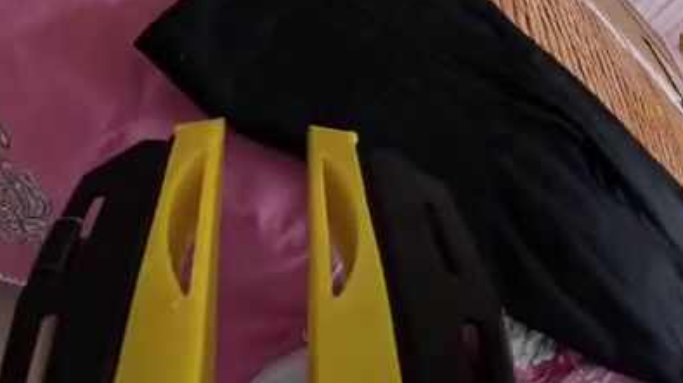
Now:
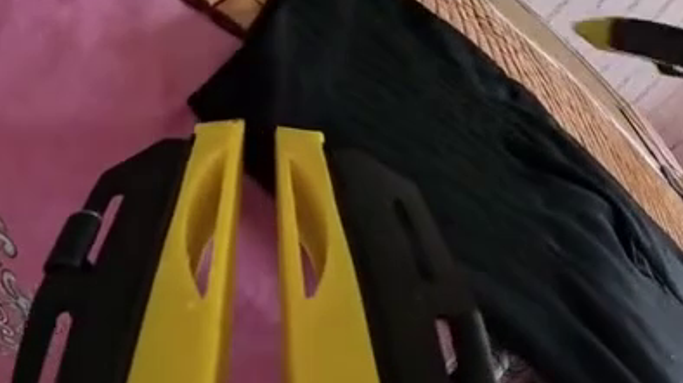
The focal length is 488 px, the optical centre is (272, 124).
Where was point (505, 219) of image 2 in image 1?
[433, 118]
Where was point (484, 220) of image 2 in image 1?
[407, 117]
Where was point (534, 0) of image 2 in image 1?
out of view
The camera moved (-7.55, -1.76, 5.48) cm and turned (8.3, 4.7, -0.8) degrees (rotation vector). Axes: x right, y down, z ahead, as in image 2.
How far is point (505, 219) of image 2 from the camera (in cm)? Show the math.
In image 1: (433, 118)
Lens distortion: too large to triangulate
Estimated depth: about 34.0 cm
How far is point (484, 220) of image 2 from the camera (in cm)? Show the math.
In image 1: (407, 117)
Lens distortion: too large to triangulate
Estimated depth: about 32.4 cm
